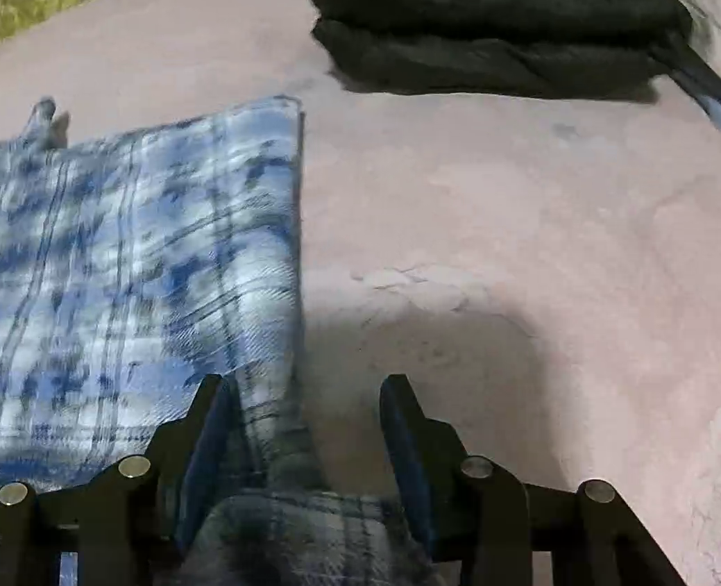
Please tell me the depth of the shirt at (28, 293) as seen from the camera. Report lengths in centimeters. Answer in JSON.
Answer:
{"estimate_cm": 16}
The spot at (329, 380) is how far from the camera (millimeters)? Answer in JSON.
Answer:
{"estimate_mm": 140}
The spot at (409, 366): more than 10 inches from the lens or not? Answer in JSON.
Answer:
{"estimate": false}
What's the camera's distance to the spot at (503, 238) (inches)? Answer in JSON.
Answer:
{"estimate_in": 7}
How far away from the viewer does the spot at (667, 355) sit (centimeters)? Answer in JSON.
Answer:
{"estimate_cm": 14}
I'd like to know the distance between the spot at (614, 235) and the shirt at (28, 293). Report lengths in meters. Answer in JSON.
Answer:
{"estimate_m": 0.28}
